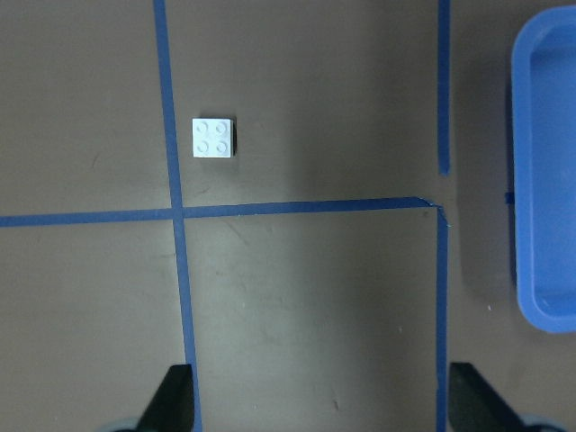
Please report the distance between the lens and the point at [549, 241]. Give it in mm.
Roughly 381 mm.

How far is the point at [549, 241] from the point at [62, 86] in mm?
Roughly 457 mm.

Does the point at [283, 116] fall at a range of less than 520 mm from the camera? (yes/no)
Yes.

